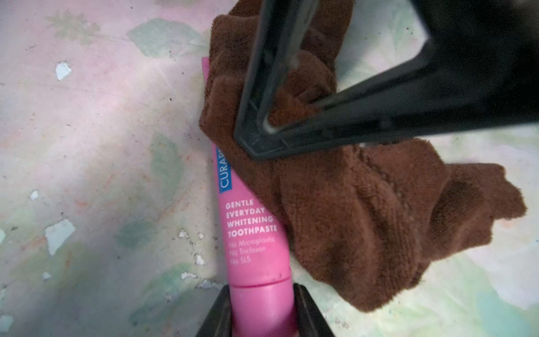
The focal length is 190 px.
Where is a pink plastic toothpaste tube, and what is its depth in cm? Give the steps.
Position in the image: (257, 257)
Endpoints: (224, 243), (286, 236)
Size in pixels = √((286 − 224)² + (243 − 236)²) = 62 px
True size ≈ 2.8 cm
Depth = focal length × true size ÷ size in pixels = 190 × 2.8 ÷ 62 = 8.6 cm
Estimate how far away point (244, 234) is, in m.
0.081
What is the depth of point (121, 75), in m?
0.117
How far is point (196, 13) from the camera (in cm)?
13.0
